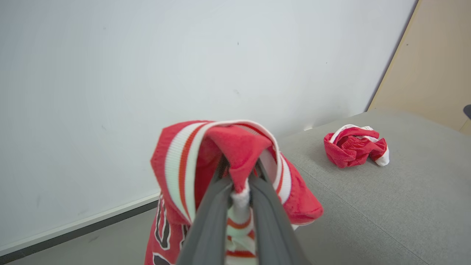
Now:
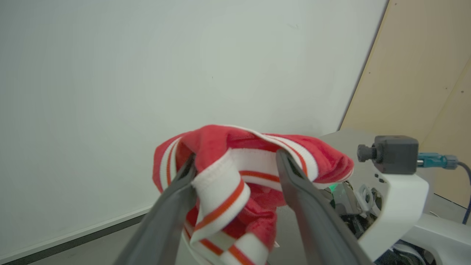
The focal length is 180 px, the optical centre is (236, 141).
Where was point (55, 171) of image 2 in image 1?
[69, 151]
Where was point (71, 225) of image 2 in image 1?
[90, 208]
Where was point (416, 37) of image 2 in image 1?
out of view
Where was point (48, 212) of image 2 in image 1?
[65, 196]
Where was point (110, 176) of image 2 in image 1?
[129, 156]
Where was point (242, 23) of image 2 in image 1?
out of view
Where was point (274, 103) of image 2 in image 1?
[304, 78]
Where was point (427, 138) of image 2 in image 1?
[468, 121]
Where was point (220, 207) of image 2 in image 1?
moved
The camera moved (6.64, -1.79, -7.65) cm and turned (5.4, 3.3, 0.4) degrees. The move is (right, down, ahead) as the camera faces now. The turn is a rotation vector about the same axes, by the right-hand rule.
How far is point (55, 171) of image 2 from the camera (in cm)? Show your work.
Match in image 1: (69, 151)
Lens distortion: too large to triangulate
Depth ≈ 48.9 cm
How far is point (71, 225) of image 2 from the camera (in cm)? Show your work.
Match in image 1: (90, 208)
Lens distortion: too large to triangulate
Depth ≈ 57.1 cm
